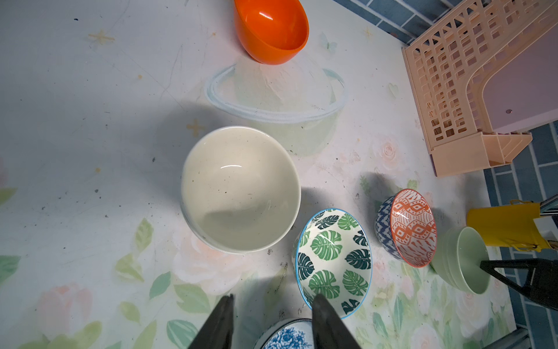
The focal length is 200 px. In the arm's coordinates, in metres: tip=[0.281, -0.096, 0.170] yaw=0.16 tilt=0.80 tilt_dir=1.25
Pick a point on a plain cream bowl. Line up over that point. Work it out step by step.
Plain cream bowl: pixel (241, 183)
Spot straight below the gripper: (215, 258)
Offset right in the picture ≈ 0.020 m
Offset up in the picture ≈ 0.082 m
Picture right, in the arm's axes = (cos(yaw), sin(yaw)) = (cos(0.16), sin(0.16)) = (0.987, 0.159)
Picture up, in the arm's axes = (-sin(yaw), cos(yaw)) = (-0.159, 0.987)
Move = offset right × picture right + offset up × picture up = 0.020 × (0.987, 0.159) + 0.082 × (-0.159, 0.987) = (0.007, 0.084) m
Target = tip + move = (0.281, -0.096) + (0.007, 0.084) = (0.288, -0.012) m
Length of the move = √(0.007² + 0.084²) = 0.084 m
Lined up already (within 0.02 m)? 0.084 ≥ 0.02, so no
